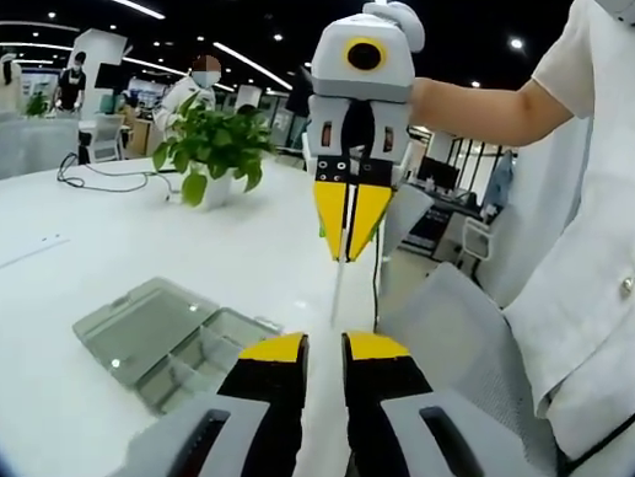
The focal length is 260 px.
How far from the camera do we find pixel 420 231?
290.2 cm

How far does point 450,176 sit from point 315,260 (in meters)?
3.149

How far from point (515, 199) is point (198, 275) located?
2.732 metres

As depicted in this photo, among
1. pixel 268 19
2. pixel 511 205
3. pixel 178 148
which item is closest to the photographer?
pixel 178 148

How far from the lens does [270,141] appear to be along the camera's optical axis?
692 millimetres

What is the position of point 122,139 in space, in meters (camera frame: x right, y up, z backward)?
(-2.349, 1.119, -2.273)

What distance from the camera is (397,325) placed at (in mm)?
361

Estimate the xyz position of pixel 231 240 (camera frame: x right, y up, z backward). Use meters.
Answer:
(-0.191, -0.006, -0.555)

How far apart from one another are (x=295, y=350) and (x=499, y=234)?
2.796m

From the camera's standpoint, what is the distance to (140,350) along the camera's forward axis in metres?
0.205

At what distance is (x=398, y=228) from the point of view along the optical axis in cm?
116.6

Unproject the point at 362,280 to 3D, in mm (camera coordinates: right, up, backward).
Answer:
(97, -91, -545)

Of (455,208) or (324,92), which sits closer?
(324,92)

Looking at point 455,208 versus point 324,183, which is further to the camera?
point 455,208

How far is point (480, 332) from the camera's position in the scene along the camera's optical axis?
226 mm

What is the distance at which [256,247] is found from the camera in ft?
1.833

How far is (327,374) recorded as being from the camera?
29.1 cm

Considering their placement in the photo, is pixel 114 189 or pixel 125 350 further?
pixel 114 189

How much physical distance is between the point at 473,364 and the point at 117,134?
10.753 ft

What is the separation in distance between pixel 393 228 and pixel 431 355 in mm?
1000

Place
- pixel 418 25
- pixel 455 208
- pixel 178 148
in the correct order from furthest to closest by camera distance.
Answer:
1. pixel 455 208
2. pixel 178 148
3. pixel 418 25

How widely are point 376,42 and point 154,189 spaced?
2.623 feet

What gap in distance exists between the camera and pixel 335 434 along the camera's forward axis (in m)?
0.210
